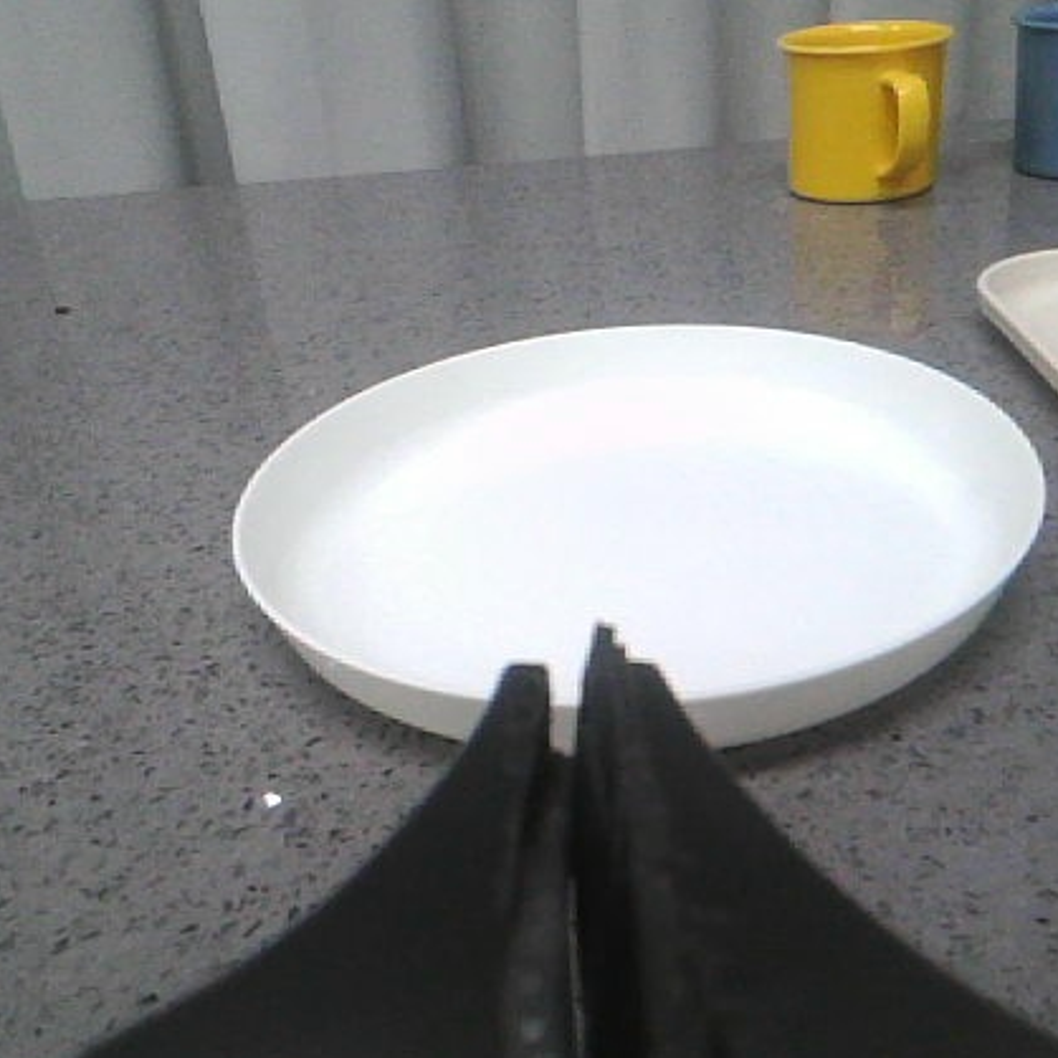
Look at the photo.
gripper opening for the yellow mug (mm): 66
depth at the plate located at column 790, row 512 (mm): 306
true distance the plate located at column 790, row 512 to the yellow mug located at column 864, row 79 (mm): 294
